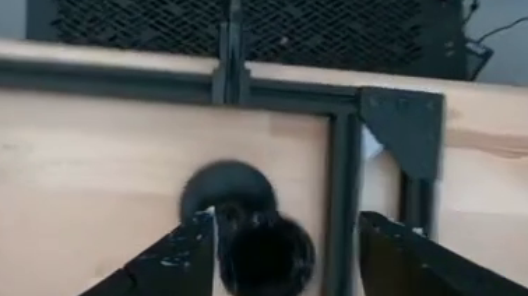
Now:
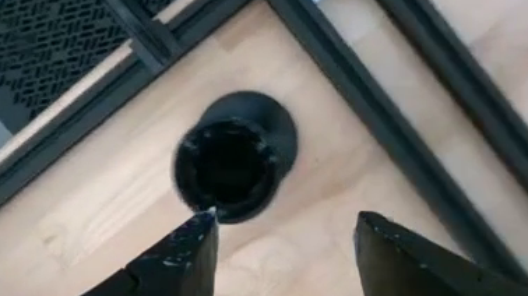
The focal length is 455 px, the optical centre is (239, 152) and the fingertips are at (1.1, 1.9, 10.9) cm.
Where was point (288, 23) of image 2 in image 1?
[333, 154]
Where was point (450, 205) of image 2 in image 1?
out of view
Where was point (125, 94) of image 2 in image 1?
[171, 94]
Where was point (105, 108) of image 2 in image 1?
[147, 91]
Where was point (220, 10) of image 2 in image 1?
[294, 102]
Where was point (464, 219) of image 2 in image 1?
out of view
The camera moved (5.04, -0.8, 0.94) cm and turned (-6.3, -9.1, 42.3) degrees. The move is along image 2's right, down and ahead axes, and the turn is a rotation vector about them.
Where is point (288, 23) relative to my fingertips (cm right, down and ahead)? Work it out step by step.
Same point in image 1: (333, 154)
Lens distortion: small
Corrected for the turn = (333, 154) rotated by (6.3, 9.1, -42.3) degrees = (364, 13)
Shift in x = 364 − 288 = 76 px
Pixels from centre = 364 − 239 = 125 px
Depth = (focal length × move right − pixels from centre × move ahead) ÷ shift = (455 × 5.04 − 125 × 0.94) ÷ 76 = (2293.2 − 117.5) ÷ 76 = 2175.7 ÷ 76 = 28.6 cm
Right of the camera = (x − centre x) × depth ÷ focal length = (288 − 239) × 28.6 ÷ 455 = 3.1 cm
Down from the camera = (y − centre y) × depth ÷ focal length = (23 − 152) × 28.6 ÷ 455 = -8.1 cm
Offset = (right, down, depth) − fingertips = (3.1, -8.1, 28.6) − (1.1, 1.9, 10.9) = (2.0, -10.0, 17.7) cm
Between the fingers? no
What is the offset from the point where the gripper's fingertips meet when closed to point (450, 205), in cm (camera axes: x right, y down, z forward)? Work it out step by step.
Same point in image 1: out of view, so can't triangulate
Depth ≈ 28.9 cm
Right of the camera = (x − centre x) × depth ÷ focal length = (450 − 239) × 28.9 ÷ 455 = 13.4 cm
Down from the camera = (y − centre y) × depth ÷ focal length = (205 − 152) × 28.9 ÷ 455 = 3.4 cm
Offset = (right, down, depth) − fingertips = (13.4, 3.4, 28.9) − (1.1, 1.9, 10.9) = (12.3, 1.5, 18.0) cm
Between the fingers? no
